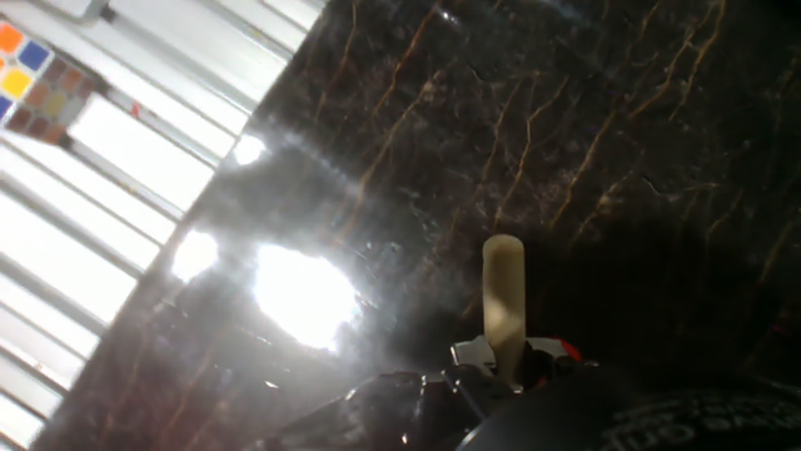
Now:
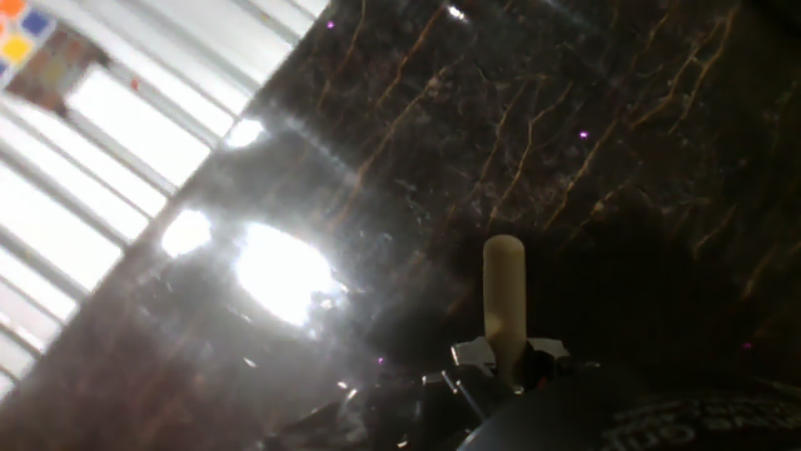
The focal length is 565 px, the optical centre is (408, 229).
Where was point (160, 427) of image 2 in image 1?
out of view
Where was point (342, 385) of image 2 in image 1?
hidden
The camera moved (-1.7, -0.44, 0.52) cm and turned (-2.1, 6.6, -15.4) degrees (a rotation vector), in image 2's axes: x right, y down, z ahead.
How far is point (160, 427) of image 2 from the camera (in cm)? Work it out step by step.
Same point in image 1: out of view, so can't triangulate
Depth by eye ≈ 36.0 cm
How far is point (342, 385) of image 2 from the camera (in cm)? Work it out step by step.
Same point in image 1: hidden, so can't triangulate
Depth by eye ≈ 38.0 cm
